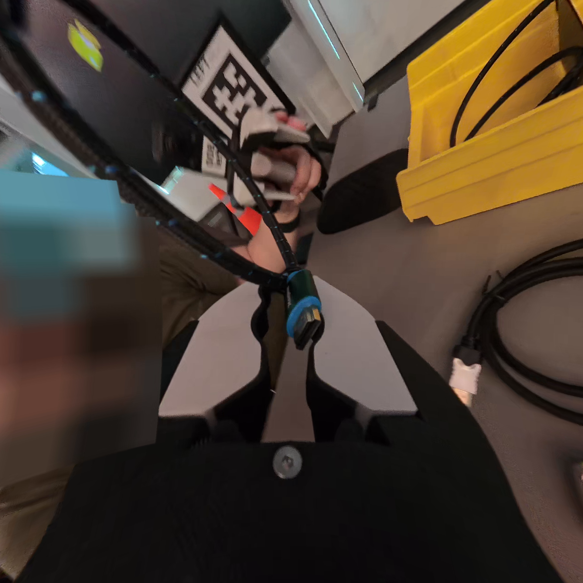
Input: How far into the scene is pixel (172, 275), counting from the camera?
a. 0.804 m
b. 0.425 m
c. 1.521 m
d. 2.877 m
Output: b
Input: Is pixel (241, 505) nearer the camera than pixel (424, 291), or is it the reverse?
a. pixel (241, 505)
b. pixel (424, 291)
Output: a
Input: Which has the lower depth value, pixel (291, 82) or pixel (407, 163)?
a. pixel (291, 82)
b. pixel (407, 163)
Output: b
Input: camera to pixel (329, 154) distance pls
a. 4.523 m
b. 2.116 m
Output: b
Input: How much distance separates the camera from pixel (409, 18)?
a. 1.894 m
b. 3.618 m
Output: a
